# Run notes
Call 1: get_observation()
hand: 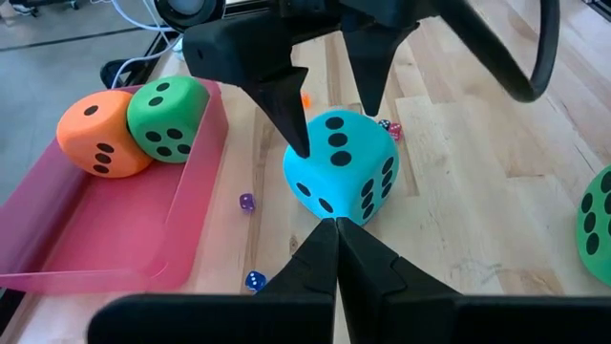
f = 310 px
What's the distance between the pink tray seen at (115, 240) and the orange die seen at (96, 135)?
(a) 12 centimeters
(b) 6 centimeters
(a)
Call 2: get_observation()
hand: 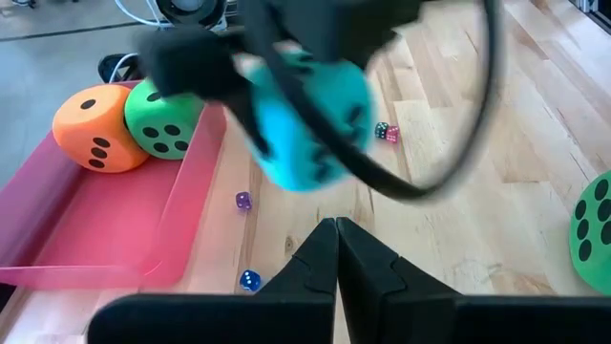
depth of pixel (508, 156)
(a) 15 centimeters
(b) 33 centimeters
(b)
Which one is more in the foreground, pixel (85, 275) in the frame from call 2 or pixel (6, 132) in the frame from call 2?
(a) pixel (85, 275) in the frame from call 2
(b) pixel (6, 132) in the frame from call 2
(a)
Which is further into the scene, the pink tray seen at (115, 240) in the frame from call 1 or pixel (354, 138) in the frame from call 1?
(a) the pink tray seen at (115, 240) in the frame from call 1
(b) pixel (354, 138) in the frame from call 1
(a)
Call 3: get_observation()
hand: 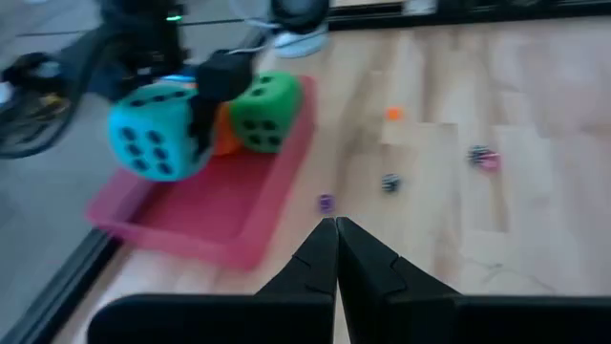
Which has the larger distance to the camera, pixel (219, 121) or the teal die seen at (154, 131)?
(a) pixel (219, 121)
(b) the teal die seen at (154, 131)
(a)
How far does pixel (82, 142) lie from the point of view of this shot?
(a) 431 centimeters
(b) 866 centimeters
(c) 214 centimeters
(c)
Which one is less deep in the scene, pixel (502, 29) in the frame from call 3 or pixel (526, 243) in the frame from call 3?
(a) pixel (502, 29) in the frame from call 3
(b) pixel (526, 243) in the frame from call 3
(b)
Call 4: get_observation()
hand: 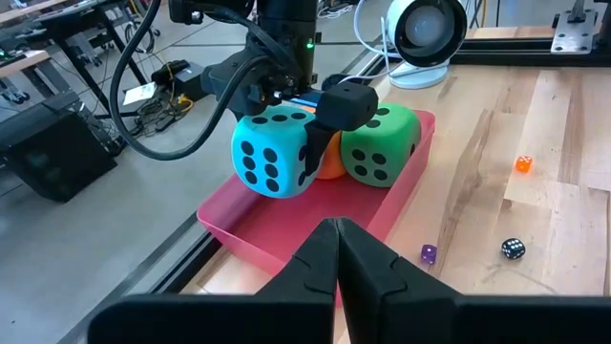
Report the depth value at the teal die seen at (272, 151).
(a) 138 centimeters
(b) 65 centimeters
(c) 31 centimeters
(c)
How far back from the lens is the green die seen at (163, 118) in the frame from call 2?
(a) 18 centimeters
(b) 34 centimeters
(b)
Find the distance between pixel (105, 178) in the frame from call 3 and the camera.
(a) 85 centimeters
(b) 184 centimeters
(b)
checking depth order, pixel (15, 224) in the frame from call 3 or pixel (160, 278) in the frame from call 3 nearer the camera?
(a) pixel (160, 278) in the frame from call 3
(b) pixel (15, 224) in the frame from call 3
(a)
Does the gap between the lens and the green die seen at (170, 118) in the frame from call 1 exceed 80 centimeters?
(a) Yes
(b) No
(b)
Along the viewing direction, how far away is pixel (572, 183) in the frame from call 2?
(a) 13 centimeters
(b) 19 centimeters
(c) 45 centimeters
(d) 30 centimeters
(d)
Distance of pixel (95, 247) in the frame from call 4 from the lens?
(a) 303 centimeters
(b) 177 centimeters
(b)
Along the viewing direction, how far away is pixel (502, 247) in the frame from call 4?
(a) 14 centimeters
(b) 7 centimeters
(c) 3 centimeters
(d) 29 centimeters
(d)
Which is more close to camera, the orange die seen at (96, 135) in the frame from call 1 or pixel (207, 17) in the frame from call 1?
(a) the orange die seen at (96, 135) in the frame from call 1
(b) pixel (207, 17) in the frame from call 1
(a)
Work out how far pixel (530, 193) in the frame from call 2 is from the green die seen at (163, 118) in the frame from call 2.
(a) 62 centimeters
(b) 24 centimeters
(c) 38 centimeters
(c)
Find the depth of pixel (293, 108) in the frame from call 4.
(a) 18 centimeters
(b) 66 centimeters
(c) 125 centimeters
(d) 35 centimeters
(d)
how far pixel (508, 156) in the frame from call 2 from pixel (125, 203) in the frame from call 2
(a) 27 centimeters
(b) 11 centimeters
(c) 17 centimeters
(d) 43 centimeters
(d)
